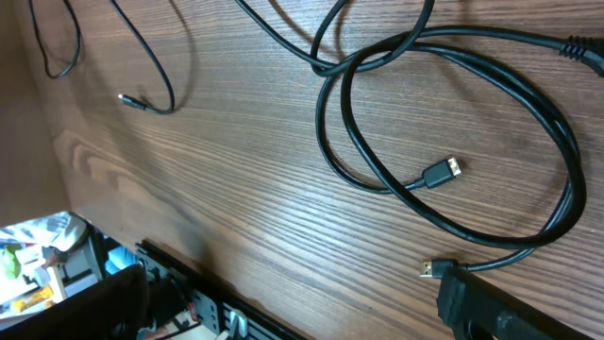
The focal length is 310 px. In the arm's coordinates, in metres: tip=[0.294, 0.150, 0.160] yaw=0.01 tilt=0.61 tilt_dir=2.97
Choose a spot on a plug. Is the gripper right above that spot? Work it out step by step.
Plug: pixel (583, 48)
Spot straight below the gripper: (429, 156)
Error right in the image ≈ 0.070 m
Error up in the image ≈ 0.072 m
Image right, in the arm's axes = (cos(yaw), sin(yaw)) = (cos(0.01), sin(0.01)) = (1.000, 0.010)
Image up, in the arm's axes = (-sin(yaw), cos(yaw)) = (-0.010, 1.000)
Move = error right · image right + error up · image up = 0.070 · (1.000, 0.010) + 0.072 · (-0.010, 1.000) = (0.069, 0.073) m
New position = tip + move = (0.294, 0.150) + (0.069, 0.073) = (0.363, 0.223) m
Distance to move = √(0.069² + 0.073²) = 0.100 m
Lined up (within 0.02 m)? 0.100 ≥ 0.02, so no
